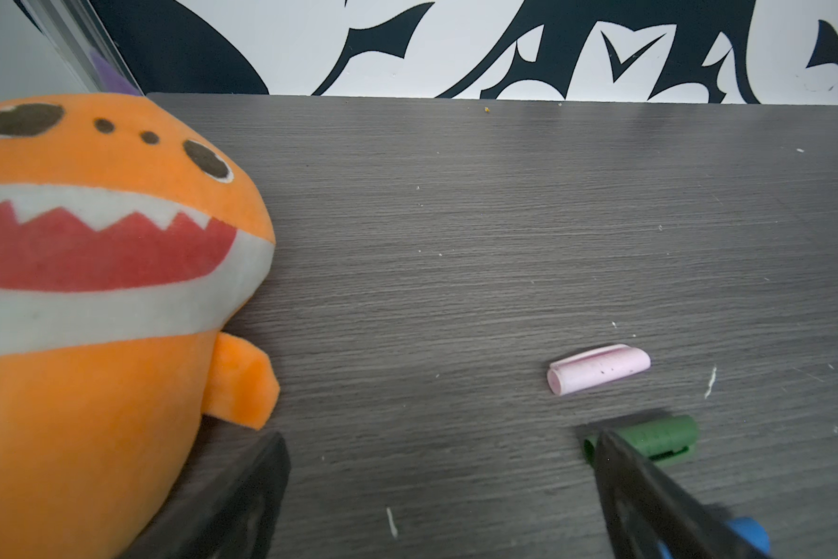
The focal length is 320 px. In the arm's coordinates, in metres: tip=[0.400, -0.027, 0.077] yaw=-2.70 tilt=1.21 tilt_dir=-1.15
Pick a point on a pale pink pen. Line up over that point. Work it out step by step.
Pale pink pen: pixel (605, 364)
Going straight down, the gripper lands at: (425, 496)
Gap right in the picture: about 0.099 m
Gap up in the picture: about 0.056 m
Picture right, in the arm's axes = (cos(yaw), sin(yaw)) = (cos(-2.70), sin(-2.70)) = (-0.904, -0.427)
Picture up, in the arm's axes = (-sin(yaw), cos(yaw)) = (0.427, -0.904)
Move = gap right * picture right + gap up * picture up = 0.099 * (-0.904, -0.427) + 0.056 * (0.427, -0.904) = (-0.066, -0.093) m
New position = tip + move = (0.400, -0.027) + (-0.066, -0.093) = (0.334, -0.120) m
Distance to move = sqrt((-0.066)^2 + (-0.093)^2) = 0.114 m
Lined up already (within 0.02 m)? 0.114 >= 0.02, so no
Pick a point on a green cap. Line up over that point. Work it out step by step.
Green cap: pixel (662, 439)
Going straight down, the gripper lands at: (425, 496)
Gap right in the picture: about 0.115 m
Gap up in the picture: about 0.021 m
Picture right, in the arm's axes = (cos(yaw), sin(yaw)) = (cos(-2.70), sin(-2.70)) = (-0.904, -0.427)
Picture up, in the arm's axes = (-sin(yaw), cos(yaw)) = (0.427, -0.904)
Move = gap right * picture right + gap up * picture up = 0.115 * (-0.904, -0.427) + 0.021 * (0.427, -0.904) = (-0.095, -0.068) m
New position = tip + move = (0.400, -0.027) + (-0.095, -0.068) = (0.305, -0.095) m
Distance to move = sqrt((-0.095)^2 + (-0.068)^2) = 0.117 m
Lined up already (within 0.02 m)? 0.117 >= 0.02, so no
